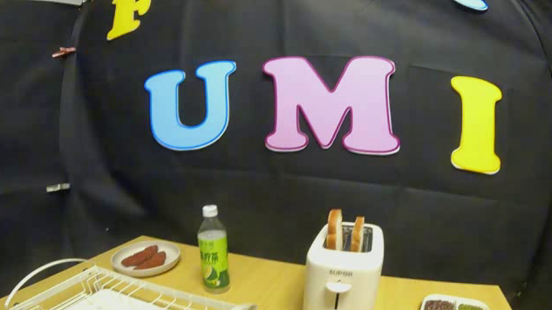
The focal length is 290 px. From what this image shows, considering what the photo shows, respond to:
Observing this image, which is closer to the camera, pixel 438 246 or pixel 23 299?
pixel 23 299

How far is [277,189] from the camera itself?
0.765m

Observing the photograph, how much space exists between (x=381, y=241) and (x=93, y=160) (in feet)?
3.367

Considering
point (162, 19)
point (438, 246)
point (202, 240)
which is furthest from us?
point (162, 19)

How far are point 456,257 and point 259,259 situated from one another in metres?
0.568

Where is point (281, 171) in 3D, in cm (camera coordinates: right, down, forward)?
(1.4, 4.9, 76.2)

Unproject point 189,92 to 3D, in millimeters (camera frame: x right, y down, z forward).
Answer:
(-251, -228, 828)

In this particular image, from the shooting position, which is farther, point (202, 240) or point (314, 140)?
point (314, 140)

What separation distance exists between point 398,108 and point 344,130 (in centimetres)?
15.8

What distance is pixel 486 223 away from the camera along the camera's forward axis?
2.042 ft

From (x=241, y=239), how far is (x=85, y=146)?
74.9 centimetres

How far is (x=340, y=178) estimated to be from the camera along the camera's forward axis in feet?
2.371

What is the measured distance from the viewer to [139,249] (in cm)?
72.2

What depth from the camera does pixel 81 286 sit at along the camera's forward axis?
0.477m

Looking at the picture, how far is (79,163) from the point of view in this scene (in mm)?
946

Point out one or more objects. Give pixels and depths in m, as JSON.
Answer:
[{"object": "cream toaster", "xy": [339, 281], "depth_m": 0.368}, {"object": "green bottle", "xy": [214, 250], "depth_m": 0.517}]

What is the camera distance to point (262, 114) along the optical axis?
0.771 meters

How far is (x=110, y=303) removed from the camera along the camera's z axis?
0.430 meters
